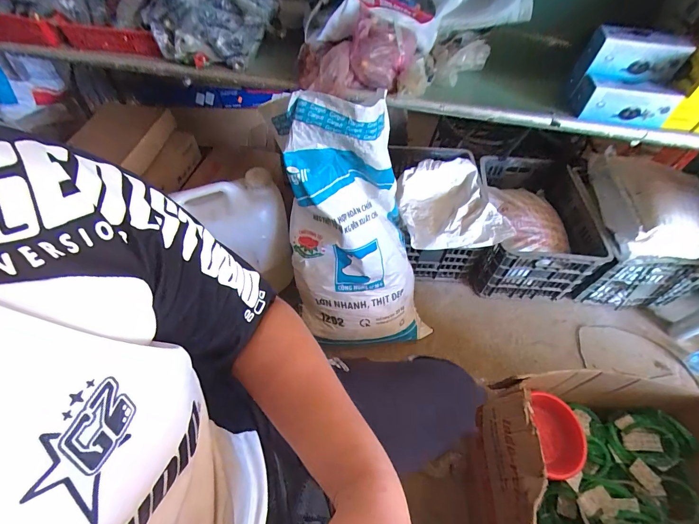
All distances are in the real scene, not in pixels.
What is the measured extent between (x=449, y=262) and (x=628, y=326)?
2.175 feet

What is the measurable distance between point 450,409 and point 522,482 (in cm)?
30.2

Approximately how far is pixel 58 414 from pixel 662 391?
1.049 metres

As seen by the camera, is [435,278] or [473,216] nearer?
[473,216]

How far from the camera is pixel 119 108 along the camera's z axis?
123.1 centimetres

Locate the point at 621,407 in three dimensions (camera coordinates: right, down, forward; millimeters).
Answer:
(673, 361, 840)

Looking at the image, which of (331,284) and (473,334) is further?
(473,334)

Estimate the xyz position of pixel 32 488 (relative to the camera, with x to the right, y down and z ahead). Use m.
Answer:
(-0.155, 0.111, 0.166)

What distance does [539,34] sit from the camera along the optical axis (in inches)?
35.34

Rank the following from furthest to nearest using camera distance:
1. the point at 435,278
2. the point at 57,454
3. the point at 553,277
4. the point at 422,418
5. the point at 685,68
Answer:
the point at 435,278 → the point at 553,277 → the point at 685,68 → the point at 422,418 → the point at 57,454

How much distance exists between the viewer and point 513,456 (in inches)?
28.22

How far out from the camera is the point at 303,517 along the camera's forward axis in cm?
35.8

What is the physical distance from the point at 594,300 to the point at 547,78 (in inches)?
30.59

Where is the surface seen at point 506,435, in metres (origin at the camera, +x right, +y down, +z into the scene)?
(0.347, 0.383, 0.751)

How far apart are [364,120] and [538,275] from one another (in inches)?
33.52

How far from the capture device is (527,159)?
1.310 meters

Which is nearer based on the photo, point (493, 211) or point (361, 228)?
point (361, 228)

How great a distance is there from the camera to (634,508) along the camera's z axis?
0.739 m

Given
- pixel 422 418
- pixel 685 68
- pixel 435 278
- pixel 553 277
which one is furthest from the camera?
pixel 435 278

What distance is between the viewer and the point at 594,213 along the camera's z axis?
45.25 inches

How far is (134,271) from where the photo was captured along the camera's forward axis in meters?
0.204

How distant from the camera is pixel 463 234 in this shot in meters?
1.011

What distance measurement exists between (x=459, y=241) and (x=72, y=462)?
97.7 cm
